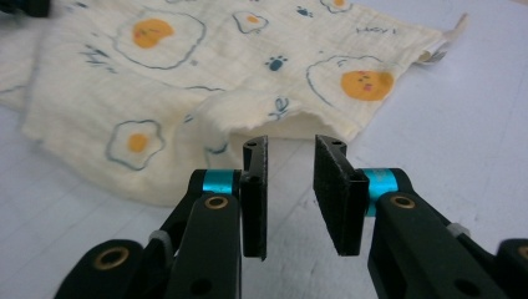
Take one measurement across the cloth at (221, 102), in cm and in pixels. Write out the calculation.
Real size ≈ 23.4 cm
Edges: (28, 102), (381, 102)
Apparent size = 381 - 28 = 353 px
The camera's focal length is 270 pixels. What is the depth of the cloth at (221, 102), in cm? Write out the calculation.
Depth = focal length × real size / apparent size = 270 × 23.4 / 353 = 17.9 cm
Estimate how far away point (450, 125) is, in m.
0.17
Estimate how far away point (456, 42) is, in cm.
22.5
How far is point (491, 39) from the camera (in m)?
0.23
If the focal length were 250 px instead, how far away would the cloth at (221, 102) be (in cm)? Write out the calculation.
Depth = focal length × real size / apparent size = 250 × 23.4 / 353 = 16.6 cm
